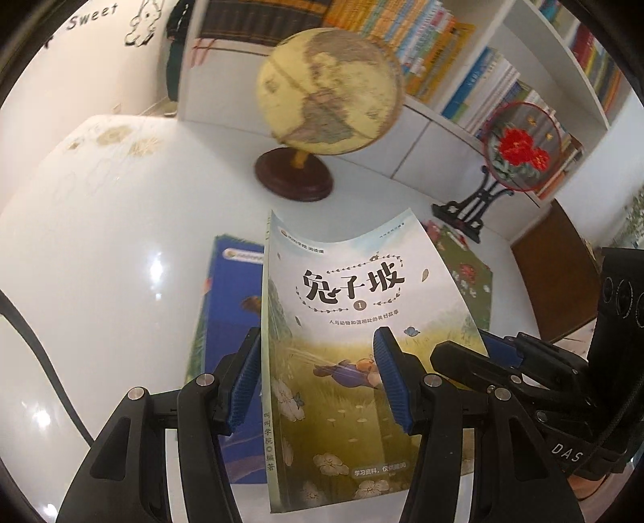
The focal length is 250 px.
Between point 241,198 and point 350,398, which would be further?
point 241,198

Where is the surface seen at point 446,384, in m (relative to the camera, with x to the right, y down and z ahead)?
(0.043, 0.039, 0.070)

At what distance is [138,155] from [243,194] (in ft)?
0.704

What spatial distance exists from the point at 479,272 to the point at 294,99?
17.57 inches

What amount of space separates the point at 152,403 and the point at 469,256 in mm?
529

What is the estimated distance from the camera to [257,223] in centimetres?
31.0

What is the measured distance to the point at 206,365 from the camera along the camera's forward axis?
0.162m

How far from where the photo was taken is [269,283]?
5.72 inches

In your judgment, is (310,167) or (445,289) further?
(310,167)

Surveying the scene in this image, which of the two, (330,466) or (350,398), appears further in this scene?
(350,398)

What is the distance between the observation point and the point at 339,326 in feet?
0.525

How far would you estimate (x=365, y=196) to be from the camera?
0.434 metres

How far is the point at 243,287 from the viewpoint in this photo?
21.0 cm

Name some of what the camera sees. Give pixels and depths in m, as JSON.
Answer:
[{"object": "fan stand", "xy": [475, 205], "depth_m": 0.457}, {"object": "globe", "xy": [328, 90], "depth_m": 0.200}, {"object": "desk", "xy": [112, 249], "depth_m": 0.211}, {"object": "pale-covered storybook", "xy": [354, 322], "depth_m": 0.163}, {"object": "blue eagle book", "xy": [229, 305], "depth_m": 0.196}]

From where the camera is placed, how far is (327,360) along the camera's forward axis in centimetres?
14.1

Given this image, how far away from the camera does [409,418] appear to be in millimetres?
63

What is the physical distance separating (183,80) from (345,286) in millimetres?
479

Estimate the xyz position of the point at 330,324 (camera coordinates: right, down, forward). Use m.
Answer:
(0.008, 0.036, 0.160)
